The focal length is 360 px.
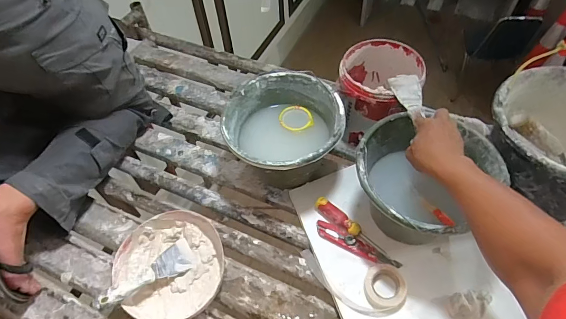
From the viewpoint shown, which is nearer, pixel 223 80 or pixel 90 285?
pixel 90 285

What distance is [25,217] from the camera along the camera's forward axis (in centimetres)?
63.7

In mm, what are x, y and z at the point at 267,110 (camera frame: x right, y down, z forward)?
(-36, -111, 815)

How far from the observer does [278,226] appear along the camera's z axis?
754mm

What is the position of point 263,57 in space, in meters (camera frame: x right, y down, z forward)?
(-0.156, -0.803, 2.821)

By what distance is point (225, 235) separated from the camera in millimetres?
755

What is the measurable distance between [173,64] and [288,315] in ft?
2.54

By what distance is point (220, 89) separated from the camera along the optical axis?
1012 millimetres

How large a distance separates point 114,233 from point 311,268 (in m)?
0.43

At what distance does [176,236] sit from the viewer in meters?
0.74

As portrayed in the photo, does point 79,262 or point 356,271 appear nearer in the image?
point 356,271

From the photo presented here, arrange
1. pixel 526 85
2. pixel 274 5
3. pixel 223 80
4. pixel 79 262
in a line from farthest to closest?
pixel 274 5 > pixel 223 80 > pixel 79 262 > pixel 526 85

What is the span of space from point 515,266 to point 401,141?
360 mm

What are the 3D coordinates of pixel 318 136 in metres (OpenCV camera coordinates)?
(0.079, -0.052, 0.806)

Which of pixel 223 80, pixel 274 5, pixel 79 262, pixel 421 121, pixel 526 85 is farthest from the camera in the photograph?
pixel 274 5

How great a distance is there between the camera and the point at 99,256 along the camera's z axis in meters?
0.74

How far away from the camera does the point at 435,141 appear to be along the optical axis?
557 mm

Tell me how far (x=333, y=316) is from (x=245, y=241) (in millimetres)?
227

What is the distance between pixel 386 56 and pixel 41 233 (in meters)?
0.89

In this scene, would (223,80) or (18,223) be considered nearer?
(18,223)

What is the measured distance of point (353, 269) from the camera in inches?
26.65

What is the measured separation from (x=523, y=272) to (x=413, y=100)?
39.0cm

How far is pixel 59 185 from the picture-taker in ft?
2.21
